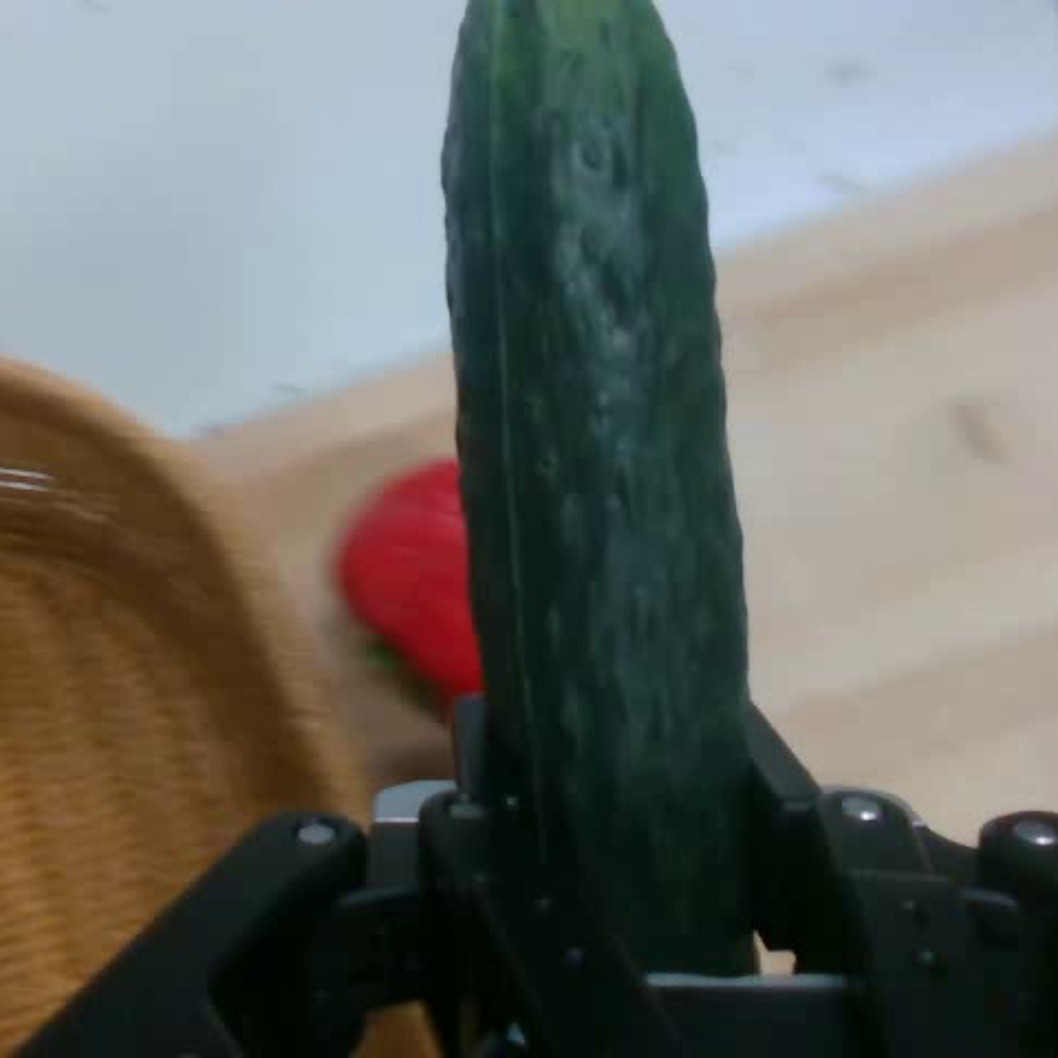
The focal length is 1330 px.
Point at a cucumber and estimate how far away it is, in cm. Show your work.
Pixel: (583, 276)
Endpoints: (462, 500), (730, 474)
Size in pixels = sqrt((730 - 462)^2 + (500 - 474)^2) = 269 px
Real size: about 2.9 cm
Depth = focal length * real size / size in pixels = 1330 * 2.9 / 269 = 14.3 cm
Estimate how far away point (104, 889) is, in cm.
39.7
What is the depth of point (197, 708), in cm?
40.5
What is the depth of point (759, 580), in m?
0.396
